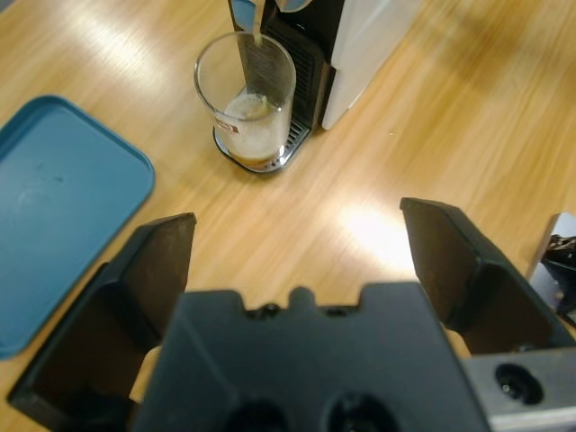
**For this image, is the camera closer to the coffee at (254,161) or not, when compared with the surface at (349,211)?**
yes

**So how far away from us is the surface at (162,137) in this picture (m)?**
around 0.288 metres

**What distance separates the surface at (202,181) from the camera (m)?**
around 0.283 metres

